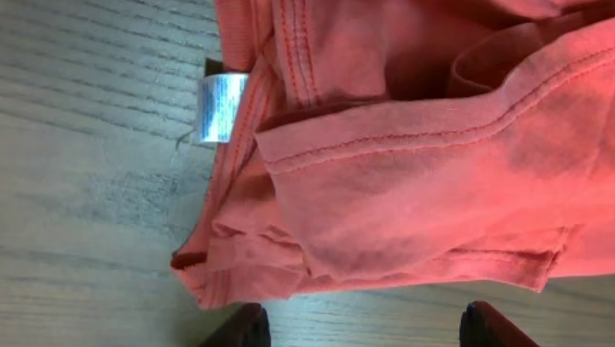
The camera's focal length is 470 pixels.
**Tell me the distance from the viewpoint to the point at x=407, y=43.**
Approx. 7.0 in

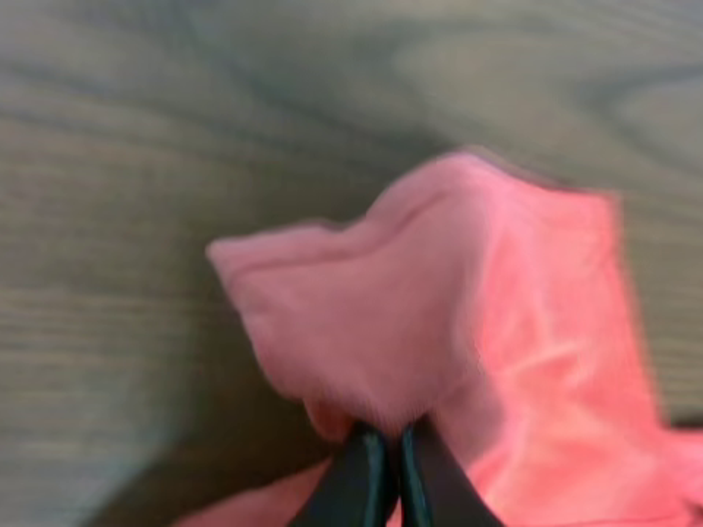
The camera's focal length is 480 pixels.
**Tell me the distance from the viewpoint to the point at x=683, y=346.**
Approx. 8.2 in

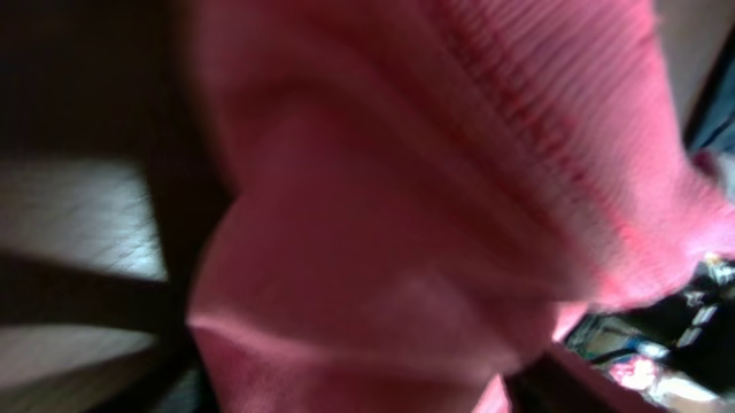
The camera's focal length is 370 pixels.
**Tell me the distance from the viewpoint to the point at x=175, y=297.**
Approx. 3.1 in

